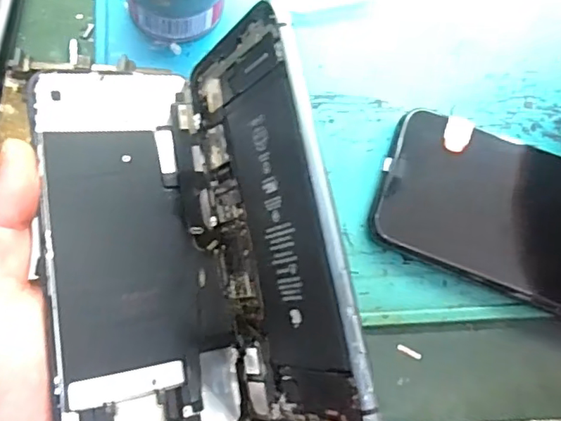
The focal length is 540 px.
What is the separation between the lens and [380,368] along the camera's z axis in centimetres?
25.5

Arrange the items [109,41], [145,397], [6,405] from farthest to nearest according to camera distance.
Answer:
[109,41] → [145,397] → [6,405]

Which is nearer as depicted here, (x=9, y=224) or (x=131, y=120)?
(x=9, y=224)

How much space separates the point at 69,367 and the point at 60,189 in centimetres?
6.3

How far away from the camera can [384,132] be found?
0.279 metres

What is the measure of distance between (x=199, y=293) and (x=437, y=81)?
16.6 cm

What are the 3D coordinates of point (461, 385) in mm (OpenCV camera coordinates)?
(77, 75, 262)

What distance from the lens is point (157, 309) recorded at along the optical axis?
8.26 inches

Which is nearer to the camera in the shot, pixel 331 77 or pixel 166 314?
pixel 166 314

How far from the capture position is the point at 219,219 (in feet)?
0.749

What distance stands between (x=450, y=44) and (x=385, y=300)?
0.138 metres

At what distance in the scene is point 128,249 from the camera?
20.8 centimetres

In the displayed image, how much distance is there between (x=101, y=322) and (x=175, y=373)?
0.035m

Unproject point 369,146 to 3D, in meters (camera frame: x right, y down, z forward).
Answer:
(0.043, -0.032, 0.276)

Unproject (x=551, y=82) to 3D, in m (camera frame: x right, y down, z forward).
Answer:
(0.139, -0.068, 0.299)

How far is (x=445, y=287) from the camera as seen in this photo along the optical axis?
0.876 ft

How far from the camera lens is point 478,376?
26.5 cm

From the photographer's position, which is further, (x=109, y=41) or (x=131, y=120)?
(x=109, y=41)

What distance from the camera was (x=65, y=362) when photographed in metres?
0.187

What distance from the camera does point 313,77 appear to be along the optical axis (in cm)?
27.6

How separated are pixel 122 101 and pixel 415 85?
0.152 m

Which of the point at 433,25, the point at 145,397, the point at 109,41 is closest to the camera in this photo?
the point at 145,397

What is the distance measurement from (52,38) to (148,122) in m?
0.090
